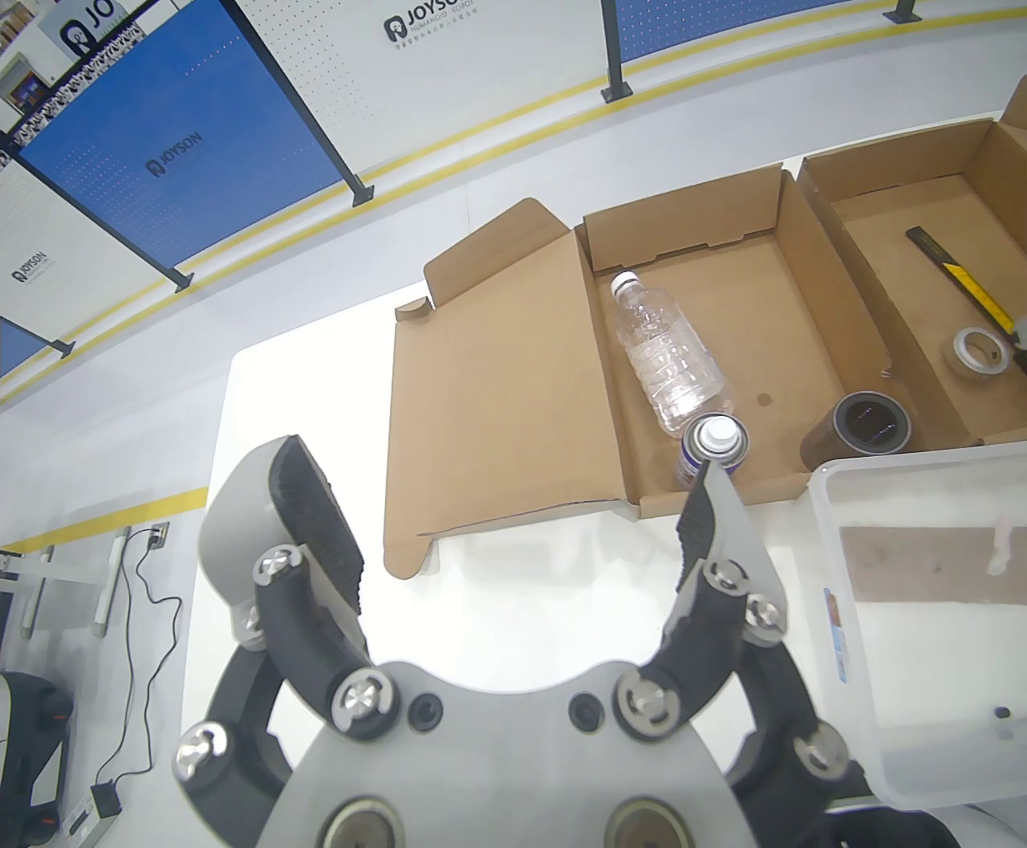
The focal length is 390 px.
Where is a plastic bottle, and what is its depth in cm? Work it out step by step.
Location: (679, 375)
Opposite edges: (631, 364), (695, 333)
Apparent size = √((695 - 631)² + (364 - 333)²) = 71 px
Physical size ≈ 6.2 cm
Depth = focal length · physical size / apparent size = 390 · 6.2 / 71 = 34.1 cm
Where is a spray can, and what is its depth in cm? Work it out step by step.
Location: (718, 437)
Opposite edges: (679, 457), (747, 432)
Apparent size = √((747 - 679)² + (457 - 432)²) = 72 px
Physical size ≈ 4.8 cm
Depth = focal length · physical size / apparent size = 390 · 4.8 / 72 = 26.0 cm
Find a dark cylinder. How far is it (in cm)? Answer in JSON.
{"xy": [864, 422], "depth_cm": 27.4}
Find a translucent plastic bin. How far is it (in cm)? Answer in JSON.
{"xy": [911, 552], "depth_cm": 28.4}
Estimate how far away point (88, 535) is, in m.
1.800
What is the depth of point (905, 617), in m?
0.271
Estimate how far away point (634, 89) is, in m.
1.806
